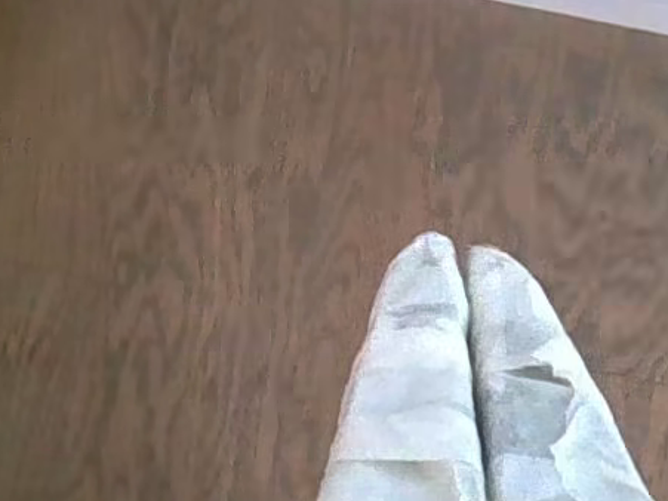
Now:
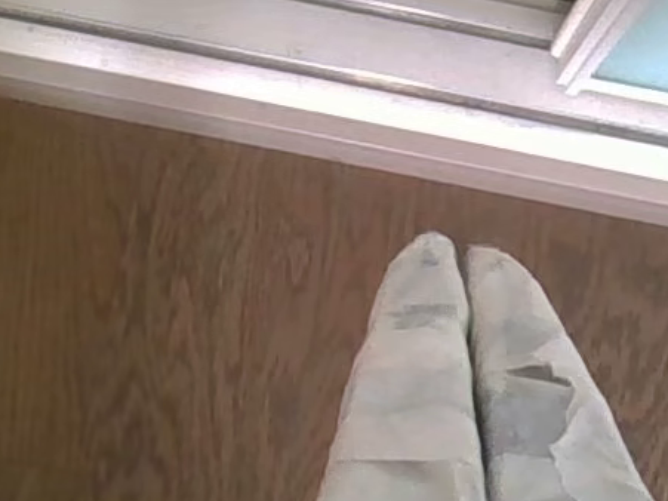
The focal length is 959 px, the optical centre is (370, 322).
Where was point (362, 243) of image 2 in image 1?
[380, 52]
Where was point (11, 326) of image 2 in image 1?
[34, 135]
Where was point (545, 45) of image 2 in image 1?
out of view
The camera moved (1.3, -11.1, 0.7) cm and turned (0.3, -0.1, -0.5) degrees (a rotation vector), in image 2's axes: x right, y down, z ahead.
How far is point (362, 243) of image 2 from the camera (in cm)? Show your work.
In image 1: (380, 52)
Lens distortion: small
Without the rotation = (380, 52) rotated by (-0.3, 0.1, 0.5) degrees = (384, 58)
Parallax in y = 58 - 243 = -185 px
Pixels from centre = 58 - 322 = -264 px
Depth = (focal length · move down - pixels from centre · move ahead) / parallax = (959 · (-11.1) - (-264) · 0.7) / (-185) = (-10644.9 - (-184.8)) / (-185) = -10460.1 / (-185) = 56.5 cm
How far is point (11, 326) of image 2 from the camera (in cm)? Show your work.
In image 1: (34, 135)
Lens distortion: small
Without the rotation = (34, 135) rotated by (-0.3, 0.1, 0.5) degrees = (38, 137)
Parallax in y = 137 - 326 = -189 px
Pixels from centre = 137 - 322 = -185 px
Depth = (focal length · move down - pixels from centre · move ahead) / parallax = (959 · (-11.1) - (-185) · 0.7) / (-189) = (-10644.9 - (-129.5)) / (-189) = -10515.4 / (-189) = 55.6 cm
